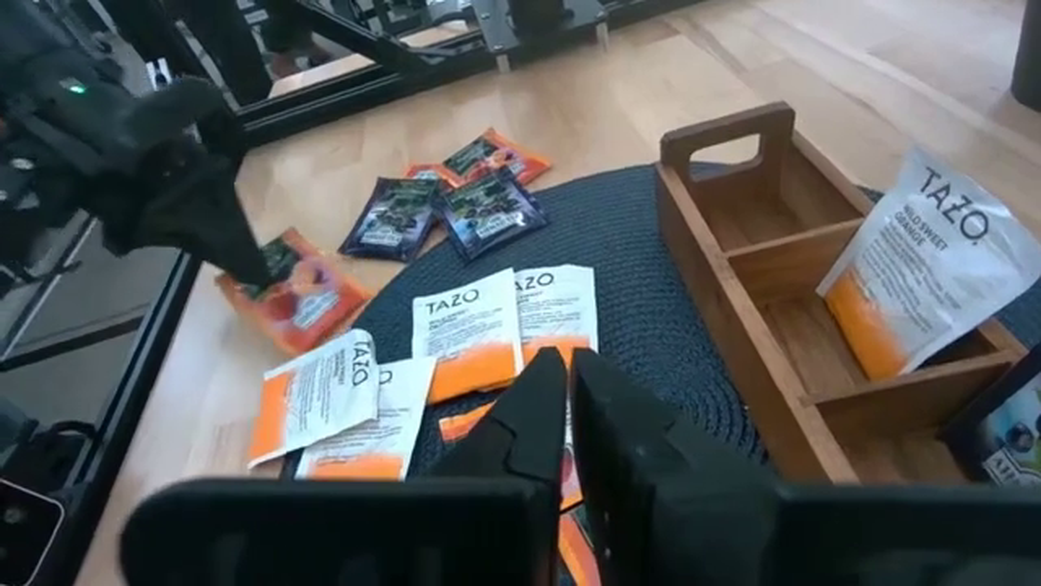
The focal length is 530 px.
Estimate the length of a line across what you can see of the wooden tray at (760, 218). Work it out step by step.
Actual span ≈ 18.5 cm
Edges: (660, 161), (957, 467)
Span in the image = sqrt((957 - 660)^2 + (467 - 161)^2) = 426 px
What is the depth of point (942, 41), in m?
0.399
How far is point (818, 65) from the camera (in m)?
0.417
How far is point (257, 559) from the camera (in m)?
0.035
